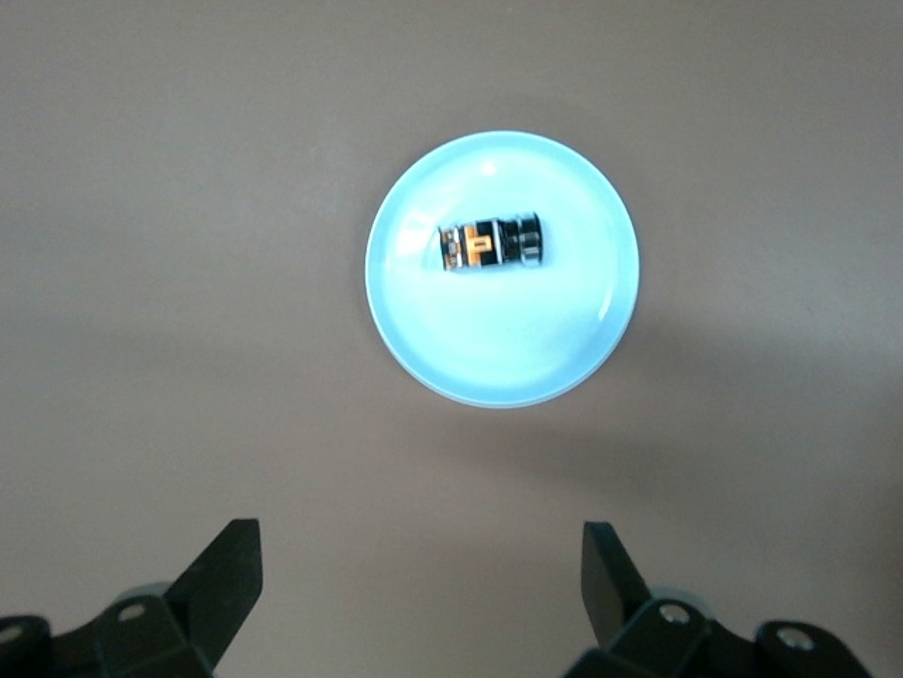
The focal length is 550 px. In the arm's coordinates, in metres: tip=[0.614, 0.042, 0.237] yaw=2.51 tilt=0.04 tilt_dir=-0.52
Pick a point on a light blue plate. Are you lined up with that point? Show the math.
Light blue plate: pixel (510, 335)
Spot straight below the gripper: (456, 401)
Error right in the image ≈ 0.040 m
Error up in the image ≈ 0.047 m
Image right, in the arm's axes = (cos(yaw), sin(yaw)) = (cos(2.51), sin(2.51)) = (-0.807, 0.590)
Image up, in the arm's axes = (-sin(yaw), cos(yaw)) = (-0.590, -0.807)
Move = error right · image right + error up · image up = 0.040 · (-0.807, 0.590) + 0.047 · (-0.590, -0.807) = (-0.060, -0.014) m
New position = tip + move = (0.614, 0.042) + (-0.060, -0.014) = (0.554, 0.028) m
Length of the move = √((-0.060)² + (-0.014)²) = 0.062 m
Lined up (within 0.02 m)? 0.062 ≥ 0.02, so no
